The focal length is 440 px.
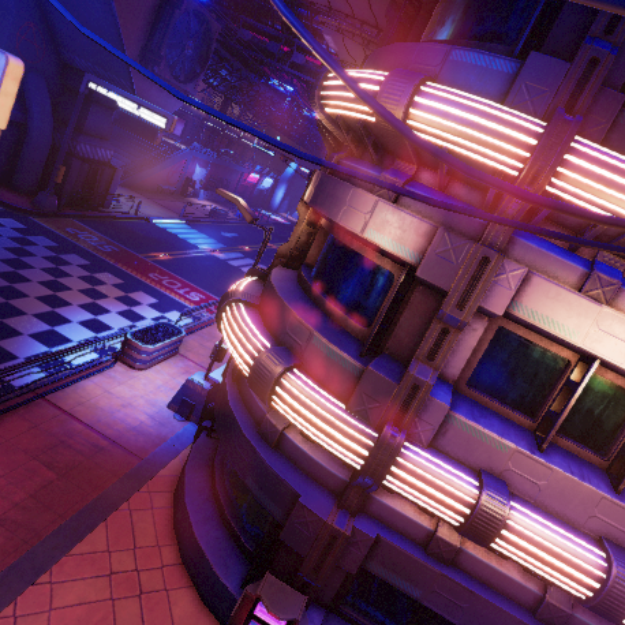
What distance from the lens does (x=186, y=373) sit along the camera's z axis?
14907 mm

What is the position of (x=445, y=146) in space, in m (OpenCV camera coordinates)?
(1.83, -2.28, 5.71)

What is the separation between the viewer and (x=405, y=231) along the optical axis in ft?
20.2

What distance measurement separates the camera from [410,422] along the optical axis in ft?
20.6

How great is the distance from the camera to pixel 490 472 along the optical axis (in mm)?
6509

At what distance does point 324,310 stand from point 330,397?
1673 mm

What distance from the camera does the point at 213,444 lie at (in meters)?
11.1

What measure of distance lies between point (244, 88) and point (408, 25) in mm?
29159

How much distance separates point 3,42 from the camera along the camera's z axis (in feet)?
68.3

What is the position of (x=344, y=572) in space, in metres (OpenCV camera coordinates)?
(0.59, 4.44, 7.93)

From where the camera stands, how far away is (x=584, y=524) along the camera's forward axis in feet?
20.6

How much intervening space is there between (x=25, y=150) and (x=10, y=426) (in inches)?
753

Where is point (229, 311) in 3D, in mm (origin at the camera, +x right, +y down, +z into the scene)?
(-1555, -46, 8515)

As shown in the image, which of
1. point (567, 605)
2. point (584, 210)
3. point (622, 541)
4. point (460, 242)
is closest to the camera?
point (584, 210)

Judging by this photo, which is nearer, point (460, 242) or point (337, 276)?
point (460, 242)

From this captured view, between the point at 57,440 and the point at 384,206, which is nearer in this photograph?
the point at 384,206

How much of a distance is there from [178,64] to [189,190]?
2137 cm

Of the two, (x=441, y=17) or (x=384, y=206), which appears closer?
(x=384, y=206)

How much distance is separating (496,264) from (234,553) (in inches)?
276

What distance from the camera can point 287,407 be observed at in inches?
271

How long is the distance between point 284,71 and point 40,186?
63.9 feet

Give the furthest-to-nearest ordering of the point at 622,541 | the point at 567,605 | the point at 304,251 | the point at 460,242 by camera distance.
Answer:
the point at 304,251 → the point at 567,605 → the point at 622,541 → the point at 460,242

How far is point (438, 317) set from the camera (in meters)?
6.02
